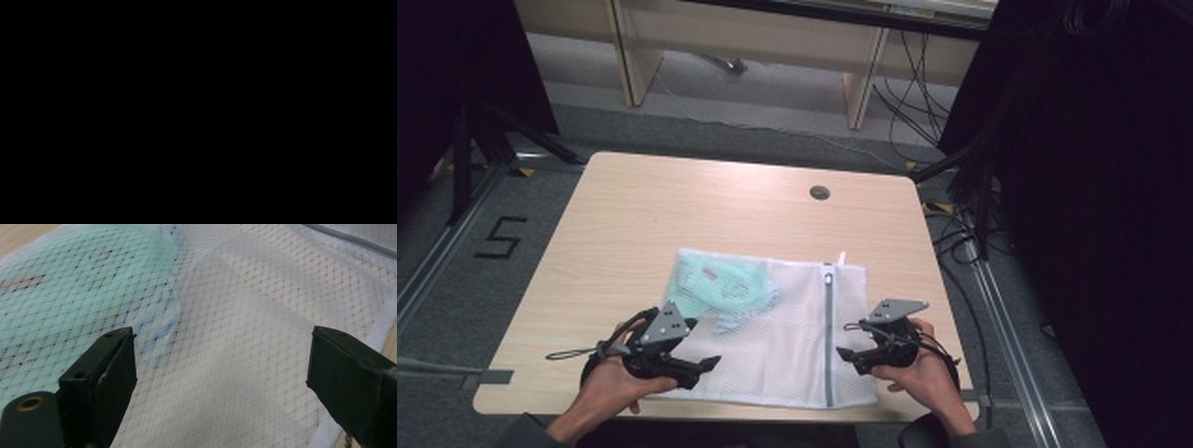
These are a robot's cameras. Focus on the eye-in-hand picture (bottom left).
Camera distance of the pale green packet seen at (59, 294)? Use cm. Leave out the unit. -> 18.1
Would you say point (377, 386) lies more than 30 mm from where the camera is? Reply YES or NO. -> YES.
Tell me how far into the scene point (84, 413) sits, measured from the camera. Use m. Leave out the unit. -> 0.067
